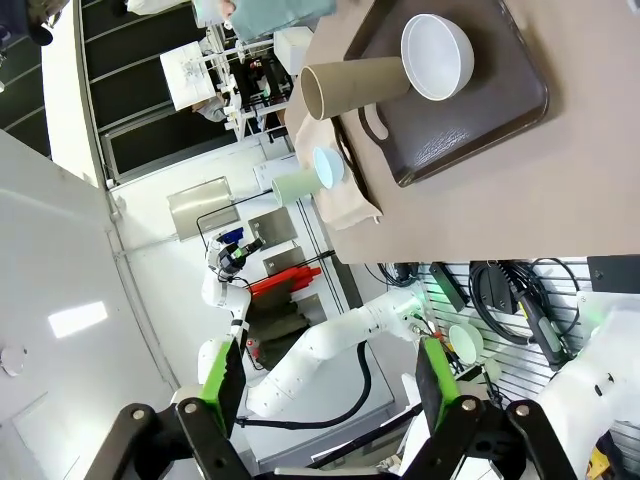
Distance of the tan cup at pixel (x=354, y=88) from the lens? 49.2 centimeters
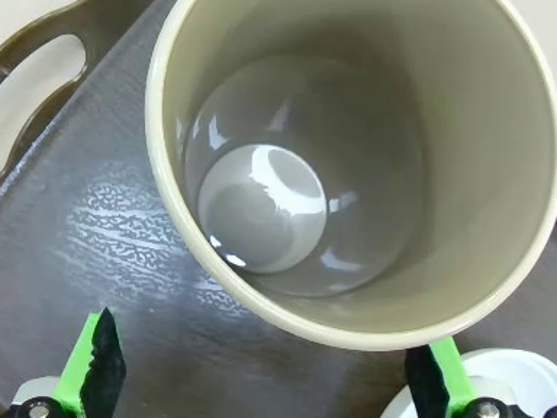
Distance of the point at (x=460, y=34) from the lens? 11.9 centimeters
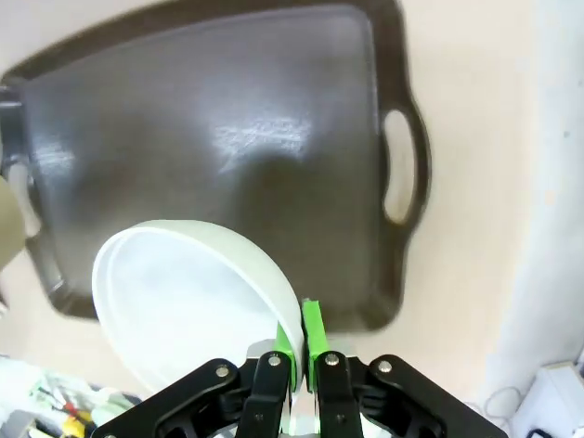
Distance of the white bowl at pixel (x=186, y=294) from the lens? 16.5 centimeters
